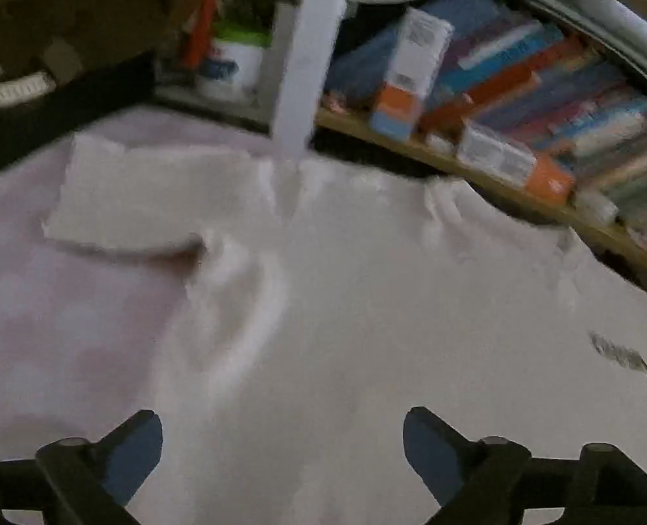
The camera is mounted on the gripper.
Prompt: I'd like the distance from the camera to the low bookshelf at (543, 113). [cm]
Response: 53.9 centimeters.

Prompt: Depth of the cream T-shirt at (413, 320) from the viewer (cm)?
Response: 32.8 centimeters.

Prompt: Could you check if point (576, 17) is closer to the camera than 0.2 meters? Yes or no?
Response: No.

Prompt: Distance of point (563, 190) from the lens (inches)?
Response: 20.9 inches.

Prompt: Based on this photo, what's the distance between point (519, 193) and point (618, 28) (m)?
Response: 0.231 meters.

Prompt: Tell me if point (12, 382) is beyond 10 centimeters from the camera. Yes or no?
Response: Yes.

